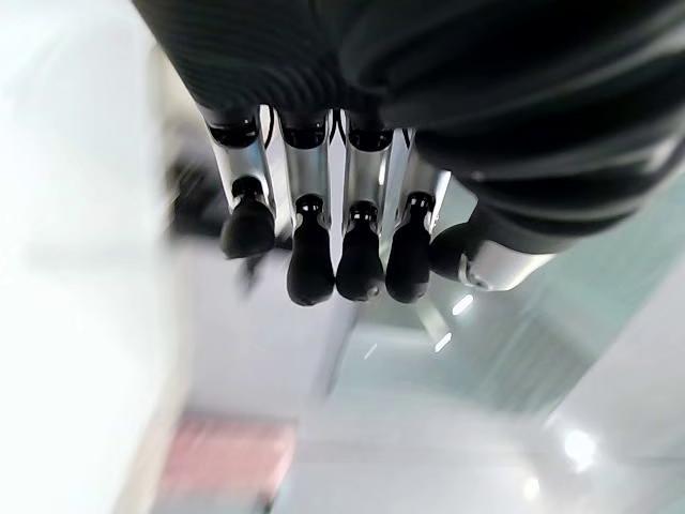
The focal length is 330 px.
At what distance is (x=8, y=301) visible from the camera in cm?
25.3

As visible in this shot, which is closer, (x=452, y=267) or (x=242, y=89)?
(x=242, y=89)

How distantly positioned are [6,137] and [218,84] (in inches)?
10.67

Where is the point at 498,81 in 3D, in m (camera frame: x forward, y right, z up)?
(0.052, 0.023, 0.030)

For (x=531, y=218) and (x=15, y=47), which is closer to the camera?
(x=531, y=218)

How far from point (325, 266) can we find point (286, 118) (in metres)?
0.05

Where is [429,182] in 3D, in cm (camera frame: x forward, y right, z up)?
(11.1, 2.6, 3.1)

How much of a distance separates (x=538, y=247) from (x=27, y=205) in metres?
0.35

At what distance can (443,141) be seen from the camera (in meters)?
0.07

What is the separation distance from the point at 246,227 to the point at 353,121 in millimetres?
49

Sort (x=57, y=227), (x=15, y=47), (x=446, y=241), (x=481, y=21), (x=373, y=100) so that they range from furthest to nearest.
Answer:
(x=57, y=227) → (x=15, y=47) → (x=446, y=241) → (x=373, y=100) → (x=481, y=21)

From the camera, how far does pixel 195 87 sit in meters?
0.08

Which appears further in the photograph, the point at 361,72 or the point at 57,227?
the point at 57,227

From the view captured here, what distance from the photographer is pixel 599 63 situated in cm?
4.7

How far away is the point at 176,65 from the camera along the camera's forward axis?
0.250ft

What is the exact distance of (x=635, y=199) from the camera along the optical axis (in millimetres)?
62

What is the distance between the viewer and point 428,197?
0.379 ft

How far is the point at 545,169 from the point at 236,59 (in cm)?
6.6

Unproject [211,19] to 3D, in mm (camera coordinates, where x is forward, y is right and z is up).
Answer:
(63, -26, 48)

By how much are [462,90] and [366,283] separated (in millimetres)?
65

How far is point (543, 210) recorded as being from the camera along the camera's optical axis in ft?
0.22

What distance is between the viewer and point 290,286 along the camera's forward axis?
114 mm

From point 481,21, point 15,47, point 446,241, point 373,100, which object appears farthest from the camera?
point 15,47
